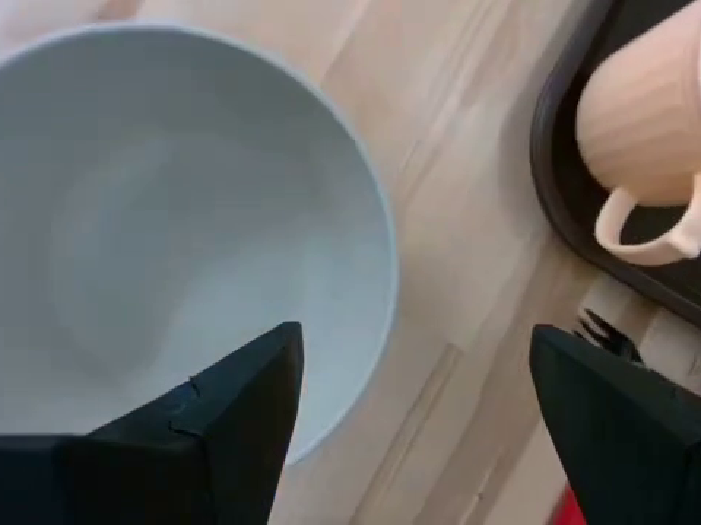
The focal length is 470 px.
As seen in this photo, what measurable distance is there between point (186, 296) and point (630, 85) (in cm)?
22.3

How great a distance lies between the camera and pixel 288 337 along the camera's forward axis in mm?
96

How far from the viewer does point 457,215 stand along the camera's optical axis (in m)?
0.247

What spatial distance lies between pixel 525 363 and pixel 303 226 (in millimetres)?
140

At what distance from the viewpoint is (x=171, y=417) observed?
65mm

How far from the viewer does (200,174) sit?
0.771 feet

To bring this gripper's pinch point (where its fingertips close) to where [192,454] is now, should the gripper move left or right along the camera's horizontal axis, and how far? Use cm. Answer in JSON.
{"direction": "left", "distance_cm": 3.7}

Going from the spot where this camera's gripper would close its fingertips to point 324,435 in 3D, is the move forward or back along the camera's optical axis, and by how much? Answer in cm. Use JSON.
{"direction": "forward", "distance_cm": 6.4}

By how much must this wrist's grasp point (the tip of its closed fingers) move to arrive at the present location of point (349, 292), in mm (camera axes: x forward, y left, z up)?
(105, 17, 6)

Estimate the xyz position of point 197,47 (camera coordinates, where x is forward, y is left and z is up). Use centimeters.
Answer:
(17.4, 5.5, 7.8)

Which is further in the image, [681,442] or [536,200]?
[536,200]

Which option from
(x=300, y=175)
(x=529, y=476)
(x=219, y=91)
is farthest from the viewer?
(x=529, y=476)

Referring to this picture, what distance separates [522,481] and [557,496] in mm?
24

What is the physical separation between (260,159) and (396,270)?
0.326 ft

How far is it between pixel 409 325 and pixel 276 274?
0.239 feet

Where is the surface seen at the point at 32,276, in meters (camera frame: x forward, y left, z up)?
(0.224, 0.145, -0.006)

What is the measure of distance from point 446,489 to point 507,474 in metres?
0.035

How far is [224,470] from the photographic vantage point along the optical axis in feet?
0.221

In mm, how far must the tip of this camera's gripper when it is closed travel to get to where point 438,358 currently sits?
145

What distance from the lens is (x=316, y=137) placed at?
0.195 metres

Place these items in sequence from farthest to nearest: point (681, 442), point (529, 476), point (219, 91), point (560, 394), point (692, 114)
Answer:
point (529, 476) → point (219, 91) → point (692, 114) → point (560, 394) → point (681, 442)

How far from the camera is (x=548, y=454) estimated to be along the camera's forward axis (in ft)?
0.831

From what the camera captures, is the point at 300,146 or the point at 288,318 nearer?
the point at 300,146

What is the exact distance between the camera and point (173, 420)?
6.5cm

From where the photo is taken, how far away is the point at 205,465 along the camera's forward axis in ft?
0.204

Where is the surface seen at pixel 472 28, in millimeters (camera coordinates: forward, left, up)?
(246, -65, 124)

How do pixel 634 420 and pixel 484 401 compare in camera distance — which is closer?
pixel 634 420
